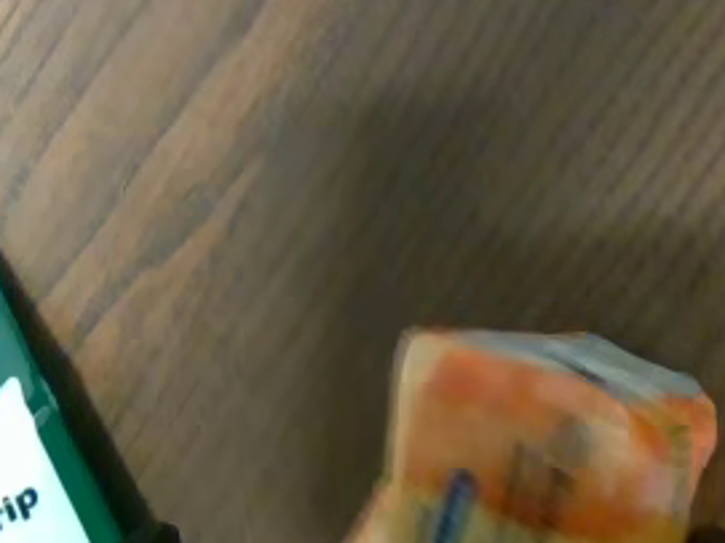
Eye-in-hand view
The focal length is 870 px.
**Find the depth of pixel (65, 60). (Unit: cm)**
The camera is 19.6 cm from pixel (65, 60).

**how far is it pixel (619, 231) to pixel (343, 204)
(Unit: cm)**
My estimate is 5.0 cm.

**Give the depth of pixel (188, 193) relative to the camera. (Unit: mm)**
Maybe 174 mm.

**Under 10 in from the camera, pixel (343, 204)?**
yes

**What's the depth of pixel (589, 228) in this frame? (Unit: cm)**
I'd say 13.2 cm.

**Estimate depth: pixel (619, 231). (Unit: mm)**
130 mm from the camera.

